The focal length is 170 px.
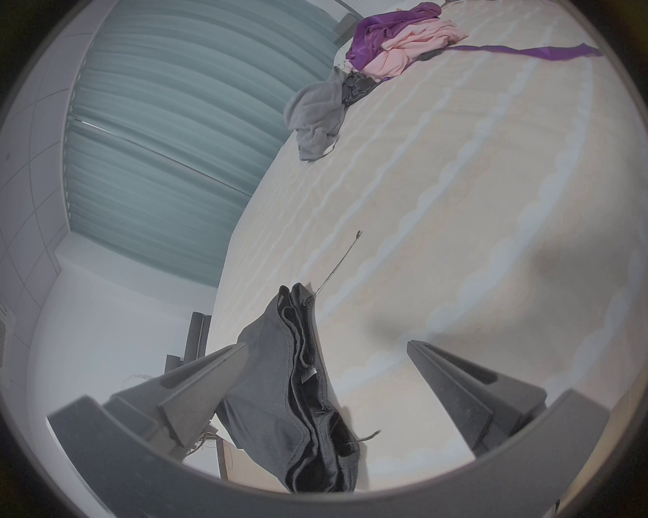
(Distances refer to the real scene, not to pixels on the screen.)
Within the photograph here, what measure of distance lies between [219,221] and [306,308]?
1.892m

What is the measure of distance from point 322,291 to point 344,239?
0.065 meters

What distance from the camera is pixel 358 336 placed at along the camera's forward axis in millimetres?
142

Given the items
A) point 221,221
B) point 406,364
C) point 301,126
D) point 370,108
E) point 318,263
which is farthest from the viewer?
point 221,221

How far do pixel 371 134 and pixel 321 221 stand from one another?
0.159 m

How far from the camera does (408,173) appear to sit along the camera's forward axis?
0.154 metres

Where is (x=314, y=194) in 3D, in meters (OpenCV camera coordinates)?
(-0.018, -0.121, 0.312)

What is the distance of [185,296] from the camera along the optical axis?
1.991 m

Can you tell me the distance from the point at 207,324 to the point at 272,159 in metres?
2.169

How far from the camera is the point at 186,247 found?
176.6 centimetres

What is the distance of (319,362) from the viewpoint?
0.532 ft

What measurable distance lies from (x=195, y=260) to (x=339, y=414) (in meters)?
2.457

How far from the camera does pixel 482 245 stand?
0.088m

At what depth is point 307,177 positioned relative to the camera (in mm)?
376

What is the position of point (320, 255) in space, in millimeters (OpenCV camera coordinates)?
(-5, -5, 229)

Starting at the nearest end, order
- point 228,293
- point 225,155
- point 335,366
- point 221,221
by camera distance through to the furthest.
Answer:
point 335,366 → point 228,293 → point 225,155 → point 221,221

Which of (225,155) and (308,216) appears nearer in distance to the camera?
(308,216)

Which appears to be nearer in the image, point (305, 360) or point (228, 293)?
point (305, 360)

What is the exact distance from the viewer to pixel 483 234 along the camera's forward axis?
88 mm

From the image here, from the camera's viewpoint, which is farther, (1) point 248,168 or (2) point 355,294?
(1) point 248,168

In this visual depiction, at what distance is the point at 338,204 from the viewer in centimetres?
23.5

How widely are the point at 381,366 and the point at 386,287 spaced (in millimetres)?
62

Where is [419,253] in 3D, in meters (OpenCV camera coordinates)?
(0.073, -0.004, 0.125)
